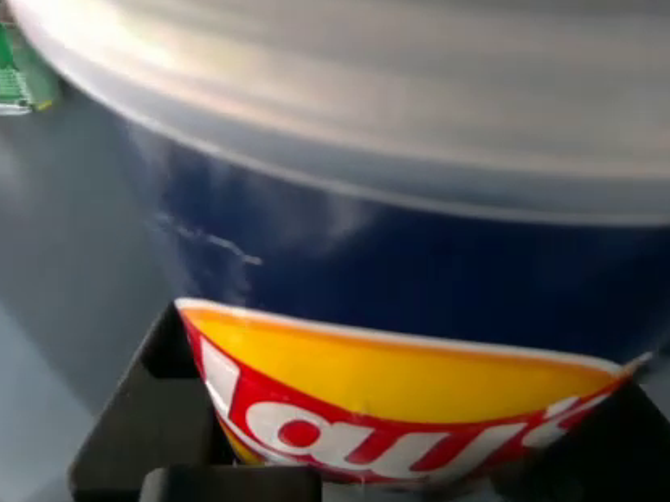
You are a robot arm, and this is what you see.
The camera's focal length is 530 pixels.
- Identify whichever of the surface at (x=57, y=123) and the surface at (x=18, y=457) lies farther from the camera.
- It would be the surface at (x=57, y=123).
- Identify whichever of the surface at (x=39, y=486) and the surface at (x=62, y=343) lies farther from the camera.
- It would be the surface at (x=62, y=343).
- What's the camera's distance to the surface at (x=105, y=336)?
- Estimated at 34 centimeters.
